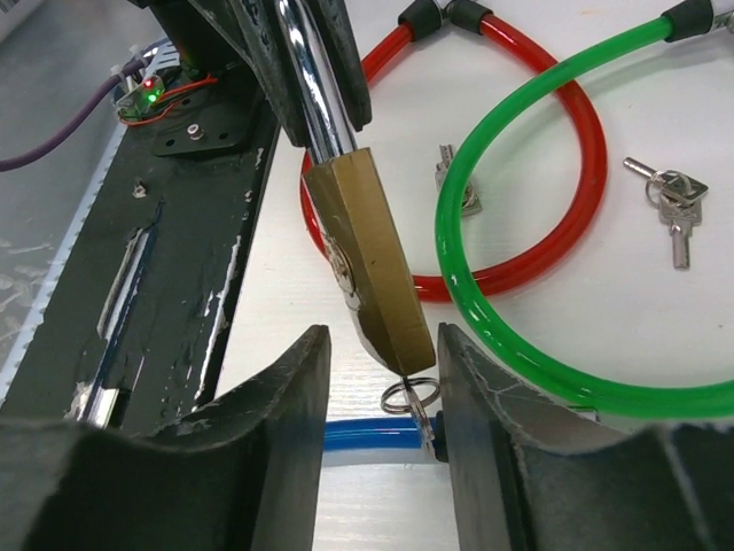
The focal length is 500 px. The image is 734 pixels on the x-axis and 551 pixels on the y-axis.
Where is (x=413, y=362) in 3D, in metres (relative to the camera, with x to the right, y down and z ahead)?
(0.011, 0.020, 0.111)

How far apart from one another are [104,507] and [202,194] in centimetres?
29.7

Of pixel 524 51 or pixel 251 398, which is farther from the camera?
pixel 524 51

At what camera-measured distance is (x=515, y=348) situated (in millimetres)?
196

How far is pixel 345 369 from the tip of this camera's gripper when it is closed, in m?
0.088

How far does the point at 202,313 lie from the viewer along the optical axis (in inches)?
10.60

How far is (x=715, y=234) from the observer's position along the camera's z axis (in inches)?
8.60

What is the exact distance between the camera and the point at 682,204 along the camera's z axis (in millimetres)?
226

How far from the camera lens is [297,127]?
121 mm

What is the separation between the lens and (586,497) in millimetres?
45

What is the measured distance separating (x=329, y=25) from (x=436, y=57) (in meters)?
0.241

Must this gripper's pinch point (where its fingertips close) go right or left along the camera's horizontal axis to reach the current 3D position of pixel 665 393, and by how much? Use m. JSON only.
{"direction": "right", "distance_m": 0.106}

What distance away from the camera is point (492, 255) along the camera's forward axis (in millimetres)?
242

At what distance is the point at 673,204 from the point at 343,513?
204mm

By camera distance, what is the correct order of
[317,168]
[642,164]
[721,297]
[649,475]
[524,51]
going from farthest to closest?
[524,51] → [642,164] → [721,297] → [317,168] → [649,475]

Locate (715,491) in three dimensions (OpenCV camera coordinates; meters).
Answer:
(0.022, 0.014, 0.031)

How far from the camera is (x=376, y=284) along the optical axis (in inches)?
4.25

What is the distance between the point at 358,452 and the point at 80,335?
17.2 cm

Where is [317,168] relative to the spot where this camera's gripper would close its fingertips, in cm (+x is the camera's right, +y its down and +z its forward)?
(-1.6, -4.1, -3.8)

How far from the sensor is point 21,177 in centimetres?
37.2

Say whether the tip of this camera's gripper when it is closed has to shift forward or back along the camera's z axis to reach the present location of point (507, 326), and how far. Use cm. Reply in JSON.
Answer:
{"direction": "forward", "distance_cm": 5.2}

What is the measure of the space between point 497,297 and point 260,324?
11.9 cm

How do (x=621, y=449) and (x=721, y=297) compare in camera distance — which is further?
(x=721, y=297)

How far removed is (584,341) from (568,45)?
20.0 cm

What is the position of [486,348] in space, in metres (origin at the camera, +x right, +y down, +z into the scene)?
(0.053, 0.032, 0.215)

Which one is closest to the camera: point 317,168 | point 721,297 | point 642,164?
point 317,168

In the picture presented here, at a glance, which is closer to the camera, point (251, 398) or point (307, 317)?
point (251, 398)
